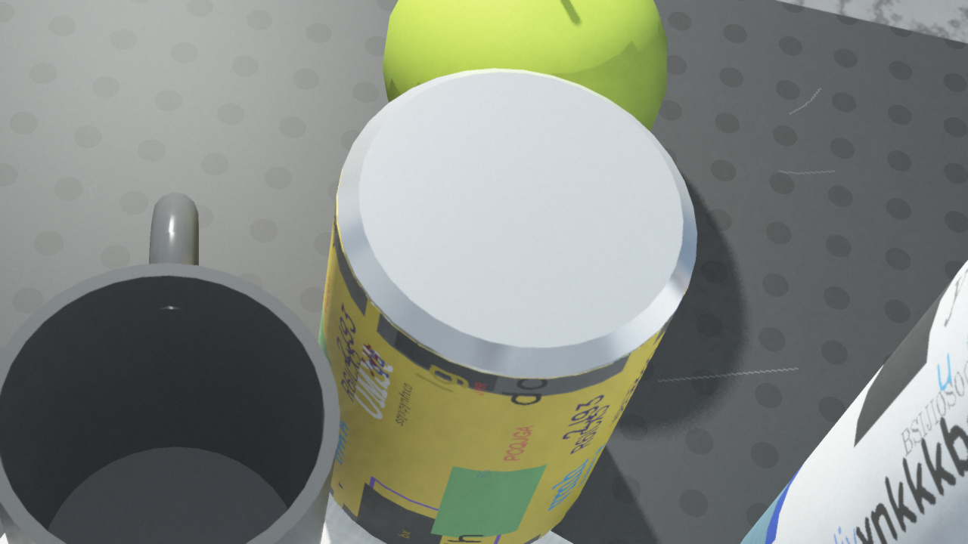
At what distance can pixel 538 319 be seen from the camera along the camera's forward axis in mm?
296

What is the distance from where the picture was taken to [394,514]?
1.192 ft

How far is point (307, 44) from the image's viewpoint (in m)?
0.461

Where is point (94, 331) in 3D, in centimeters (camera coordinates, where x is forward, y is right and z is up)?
(32.3, -8.2, -1.2)

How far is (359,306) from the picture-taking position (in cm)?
30.5

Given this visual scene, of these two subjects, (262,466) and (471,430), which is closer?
(471,430)

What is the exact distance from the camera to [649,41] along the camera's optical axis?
1.321 feet

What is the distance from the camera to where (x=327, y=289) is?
330 millimetres

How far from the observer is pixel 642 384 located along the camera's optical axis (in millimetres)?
419

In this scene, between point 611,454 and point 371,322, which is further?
point 611,454

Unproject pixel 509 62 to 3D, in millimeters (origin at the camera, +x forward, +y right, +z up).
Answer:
(386, 6, 52)

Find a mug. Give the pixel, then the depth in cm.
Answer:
(165, 408), 36.6 cm

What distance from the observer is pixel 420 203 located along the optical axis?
30.6cm

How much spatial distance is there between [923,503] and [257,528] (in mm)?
170

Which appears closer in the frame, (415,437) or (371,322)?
(371,322)

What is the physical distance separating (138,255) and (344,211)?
129 millimetres

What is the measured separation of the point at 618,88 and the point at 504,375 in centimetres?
12.4

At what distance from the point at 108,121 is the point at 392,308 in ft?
0.571
